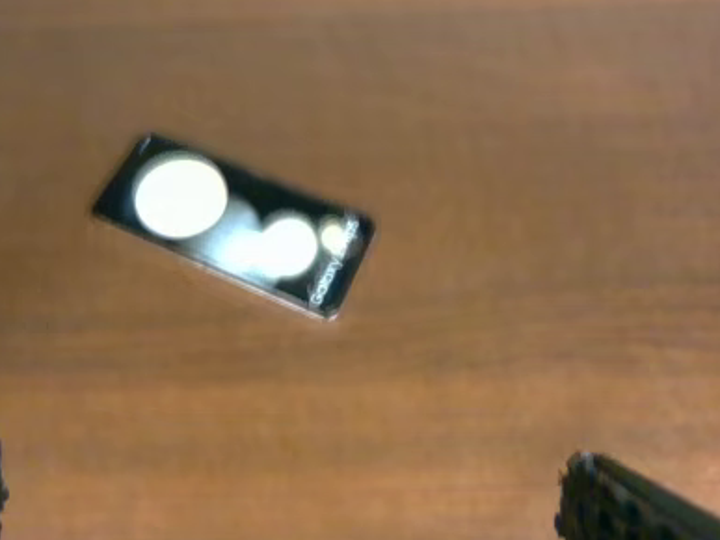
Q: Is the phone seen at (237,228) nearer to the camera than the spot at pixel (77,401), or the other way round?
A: the spot at pixel (77,401)
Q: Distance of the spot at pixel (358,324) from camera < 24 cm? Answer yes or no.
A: no
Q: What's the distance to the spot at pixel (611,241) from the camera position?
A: 38.2 cm
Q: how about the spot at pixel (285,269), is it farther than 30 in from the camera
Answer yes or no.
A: no
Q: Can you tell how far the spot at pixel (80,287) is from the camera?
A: 33.9 cm
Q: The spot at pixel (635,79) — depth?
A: 44.3 cm
